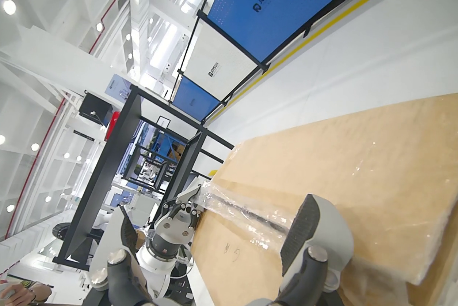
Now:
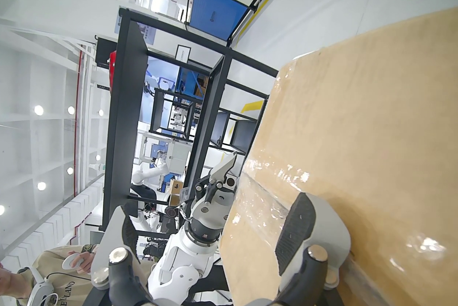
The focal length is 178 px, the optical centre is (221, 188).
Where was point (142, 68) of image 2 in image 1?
[134, 128]
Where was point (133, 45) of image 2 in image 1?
[134, 110]
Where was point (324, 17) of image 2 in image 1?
[273, 118]
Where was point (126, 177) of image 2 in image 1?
[92, 215]
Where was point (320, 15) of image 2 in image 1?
[271, 117]
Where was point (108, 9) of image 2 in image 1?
[103, 72]
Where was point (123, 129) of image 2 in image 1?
[105, 171]
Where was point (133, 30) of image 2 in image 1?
[138, 102]
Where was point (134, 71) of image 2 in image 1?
[129, 129]
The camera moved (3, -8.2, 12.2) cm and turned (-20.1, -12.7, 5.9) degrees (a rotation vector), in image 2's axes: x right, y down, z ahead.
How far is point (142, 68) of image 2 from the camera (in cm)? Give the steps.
In image 1: (134, 128)
Lens distortion: too large to triangulate
Depth by eye ~ 73.8 cm
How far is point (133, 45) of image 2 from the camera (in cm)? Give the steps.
In image 1: (134, 110)
Lens distortion: too large to triangulate
Depth by eye ~ 59.2 cm
